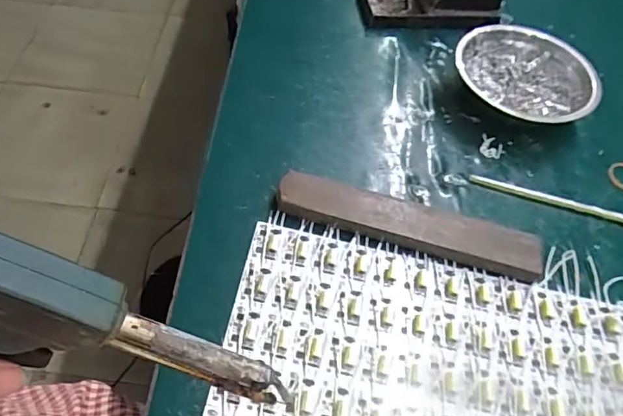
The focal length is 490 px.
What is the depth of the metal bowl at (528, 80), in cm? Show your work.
Opposite edges: (459, 41), (597, 106)
Physical size: about 14.8 cm
Size in pixels = sqrt((597 - 459)^2 + (106 - 41)^2) = 153 px
Distance from the camera = focal length * physical size / size in pixels = 490 * 14.8 / 153 = 47.4 cm
